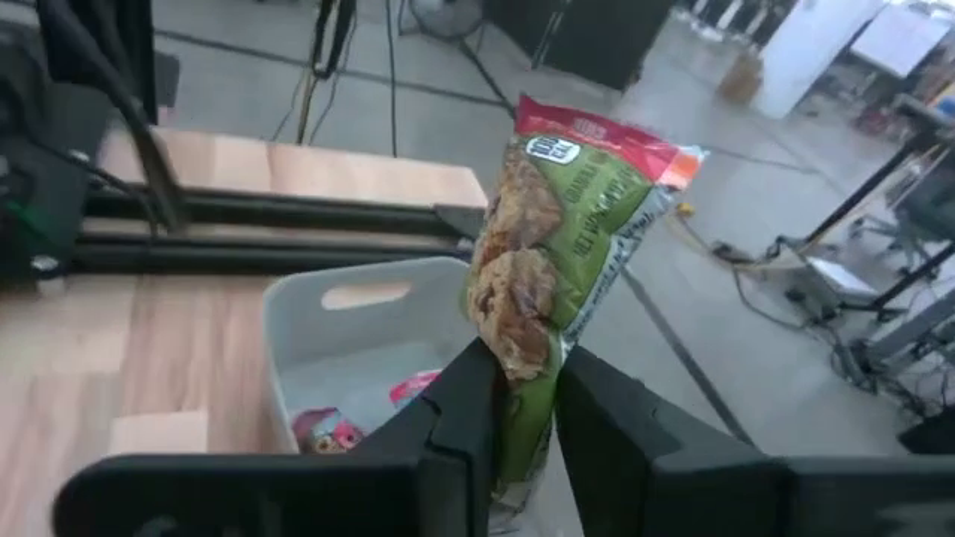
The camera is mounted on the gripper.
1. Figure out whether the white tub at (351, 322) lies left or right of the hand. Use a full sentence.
For alignment with the white tub, the direction of travel is left.
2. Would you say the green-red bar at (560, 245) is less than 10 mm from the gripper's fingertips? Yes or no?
No
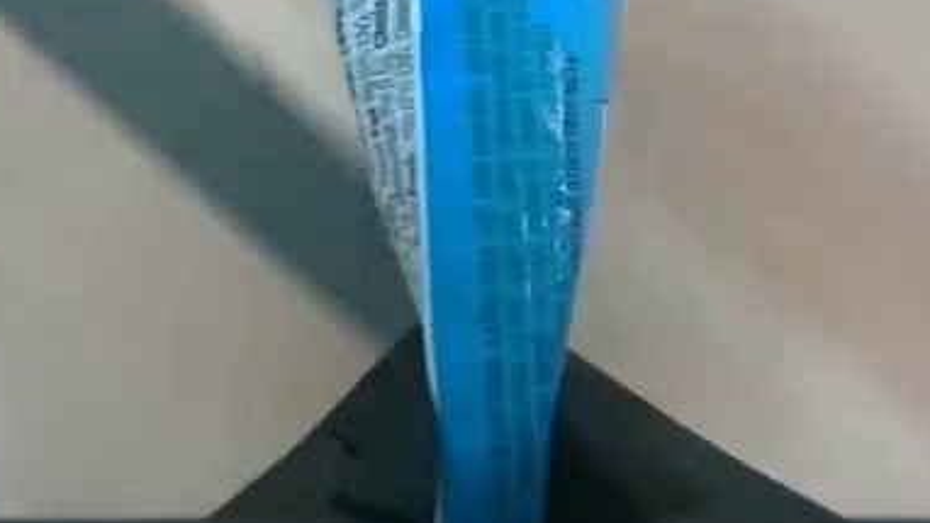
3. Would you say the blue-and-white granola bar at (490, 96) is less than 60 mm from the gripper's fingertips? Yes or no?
Yes
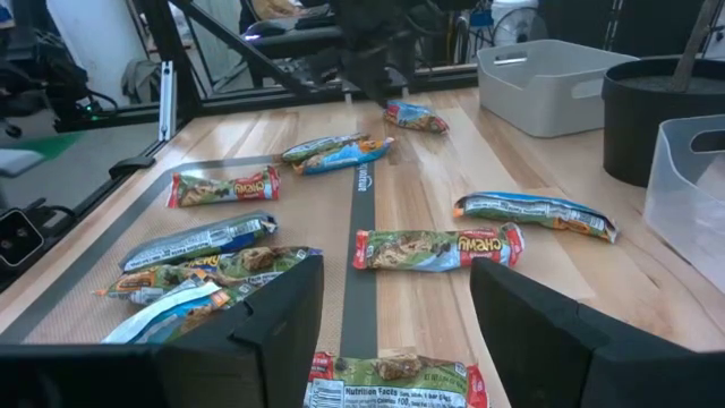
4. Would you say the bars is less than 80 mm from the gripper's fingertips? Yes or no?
No
